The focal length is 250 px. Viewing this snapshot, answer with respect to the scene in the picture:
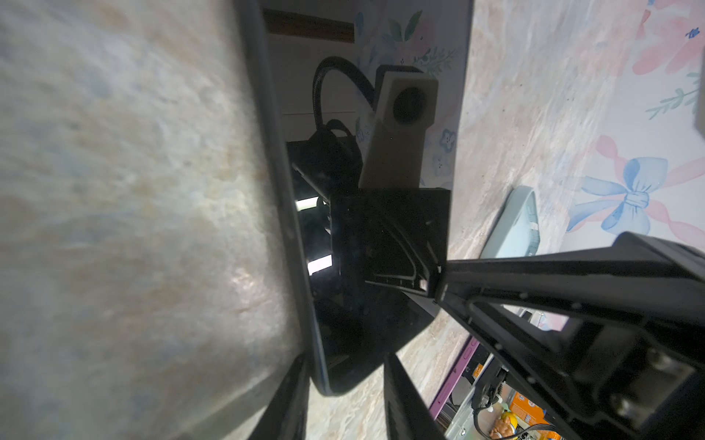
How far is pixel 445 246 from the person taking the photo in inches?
4.45

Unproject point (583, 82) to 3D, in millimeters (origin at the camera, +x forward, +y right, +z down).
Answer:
(247, 240, -135)

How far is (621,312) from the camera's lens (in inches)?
3.14

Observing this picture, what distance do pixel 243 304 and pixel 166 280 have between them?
0.021m

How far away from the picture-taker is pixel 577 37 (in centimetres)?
19.3

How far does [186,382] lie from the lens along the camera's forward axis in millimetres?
67

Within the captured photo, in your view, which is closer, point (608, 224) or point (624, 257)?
point (624, 257)

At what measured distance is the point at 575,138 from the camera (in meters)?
0.299

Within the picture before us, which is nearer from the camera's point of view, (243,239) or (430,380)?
(243,239)

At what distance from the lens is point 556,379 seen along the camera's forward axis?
9.9cm

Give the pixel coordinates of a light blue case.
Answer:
[515,224]

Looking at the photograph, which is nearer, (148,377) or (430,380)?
(148,377)

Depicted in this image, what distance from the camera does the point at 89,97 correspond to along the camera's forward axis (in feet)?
0.137

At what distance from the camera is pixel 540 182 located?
252 millimetres

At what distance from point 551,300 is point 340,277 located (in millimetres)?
79

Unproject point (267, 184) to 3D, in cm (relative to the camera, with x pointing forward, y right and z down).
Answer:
(6.6, -2.1, -1.0)
